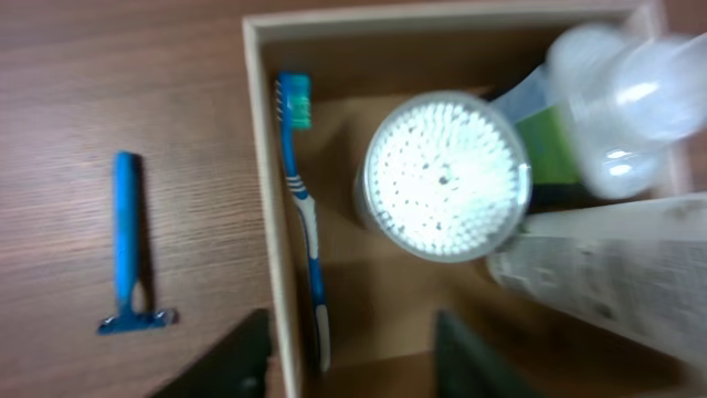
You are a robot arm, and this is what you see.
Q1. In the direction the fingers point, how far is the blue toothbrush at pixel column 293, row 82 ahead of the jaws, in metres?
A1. The blue toothbrush at pixel column 293, row 82 is 0.12 metres ahead.

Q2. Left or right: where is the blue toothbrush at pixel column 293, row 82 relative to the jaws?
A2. I'm going with left.

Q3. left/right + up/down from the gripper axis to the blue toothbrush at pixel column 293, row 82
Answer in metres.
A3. Go 0.03 metres to the left and 0.05 metres up.

